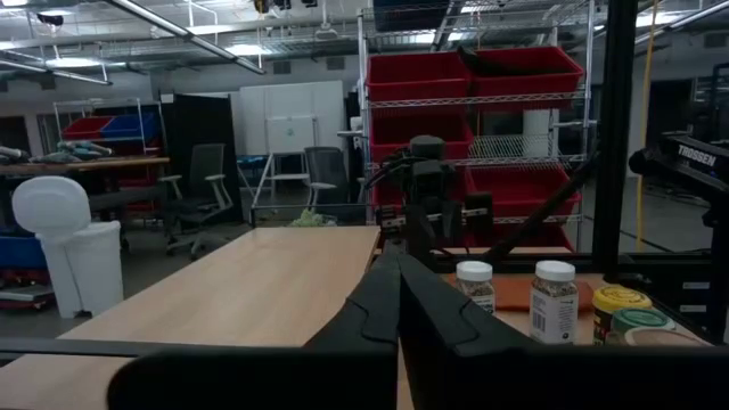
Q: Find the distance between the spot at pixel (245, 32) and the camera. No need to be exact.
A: 4.7 meters
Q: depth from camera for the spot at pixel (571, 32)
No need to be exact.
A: 4.4 meters
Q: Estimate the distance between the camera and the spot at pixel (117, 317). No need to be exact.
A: 0.3 meters
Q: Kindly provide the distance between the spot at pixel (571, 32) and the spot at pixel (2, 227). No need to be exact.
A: 5.9 meters
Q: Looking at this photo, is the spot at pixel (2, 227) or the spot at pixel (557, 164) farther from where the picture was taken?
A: The spot at pixel (2, 227)
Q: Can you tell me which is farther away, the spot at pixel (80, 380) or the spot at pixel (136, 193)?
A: The spot at pixel (136, 193)
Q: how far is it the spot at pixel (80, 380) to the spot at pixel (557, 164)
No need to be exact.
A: 2.3 meters
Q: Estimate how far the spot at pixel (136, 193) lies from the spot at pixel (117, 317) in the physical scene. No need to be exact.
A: 3.7 meters
